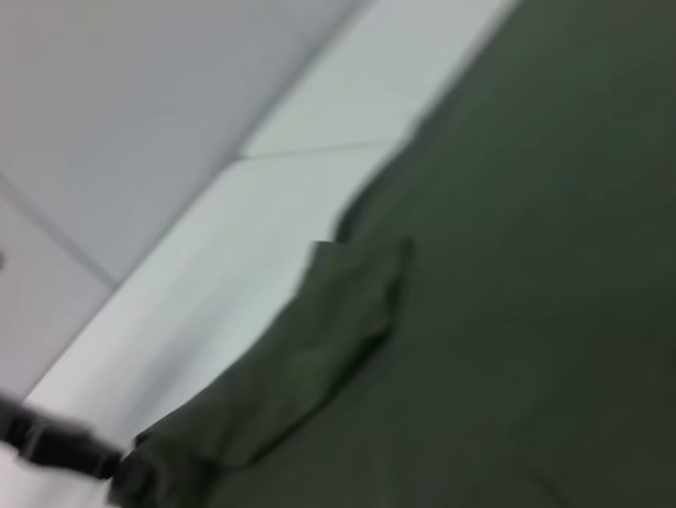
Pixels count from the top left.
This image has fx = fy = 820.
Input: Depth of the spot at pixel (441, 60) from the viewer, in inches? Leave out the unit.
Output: 32.1
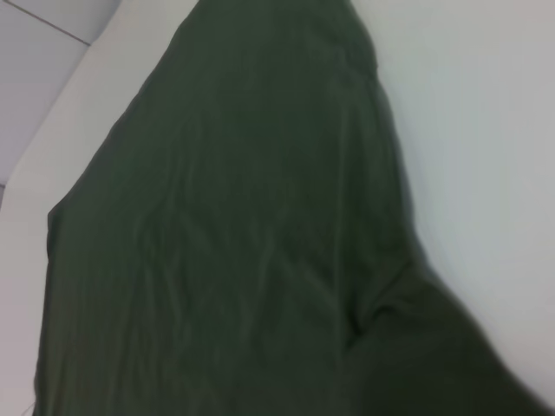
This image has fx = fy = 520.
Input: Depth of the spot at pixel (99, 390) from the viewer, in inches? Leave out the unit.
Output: 18.2
